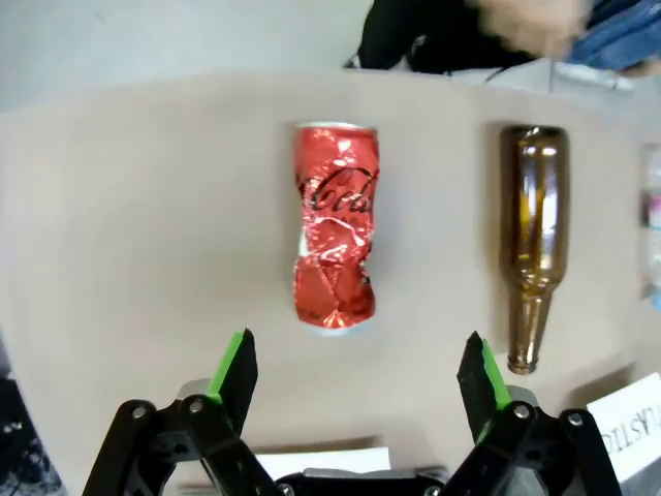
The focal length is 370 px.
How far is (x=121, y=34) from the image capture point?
87.6cm

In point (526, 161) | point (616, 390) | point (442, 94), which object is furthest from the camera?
point (616, 390)

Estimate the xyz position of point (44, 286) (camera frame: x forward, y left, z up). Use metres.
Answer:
(0.245, 0.236, -0.027)

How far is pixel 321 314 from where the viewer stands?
22.3 centimetres

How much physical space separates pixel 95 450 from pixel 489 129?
456 mm

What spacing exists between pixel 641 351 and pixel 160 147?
1.789ft

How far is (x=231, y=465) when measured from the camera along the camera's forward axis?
0.250 ft

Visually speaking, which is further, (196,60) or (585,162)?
(196,60)

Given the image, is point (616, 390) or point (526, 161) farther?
point (616, 390)

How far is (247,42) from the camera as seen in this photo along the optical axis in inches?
36.28

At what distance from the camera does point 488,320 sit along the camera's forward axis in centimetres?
29.1

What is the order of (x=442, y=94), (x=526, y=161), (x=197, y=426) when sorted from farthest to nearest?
(x=442, y=94), (x=526, y=161), (x=197, y=426)

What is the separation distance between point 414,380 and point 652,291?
12.12 inches

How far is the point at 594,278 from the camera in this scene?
298mm

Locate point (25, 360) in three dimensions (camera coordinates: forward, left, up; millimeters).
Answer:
(255, 284, -99)

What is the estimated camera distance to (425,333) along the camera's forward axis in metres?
0.287

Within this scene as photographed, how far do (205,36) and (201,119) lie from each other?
2.928ft

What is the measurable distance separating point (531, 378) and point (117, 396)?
0.380 meters

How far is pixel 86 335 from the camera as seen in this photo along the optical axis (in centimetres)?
25.7

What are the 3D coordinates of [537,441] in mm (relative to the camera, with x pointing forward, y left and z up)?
(87, -59, -54)

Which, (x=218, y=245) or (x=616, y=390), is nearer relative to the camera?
(x=218, y=245)

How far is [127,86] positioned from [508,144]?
278 millimetres

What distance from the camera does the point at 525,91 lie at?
0.841 ft
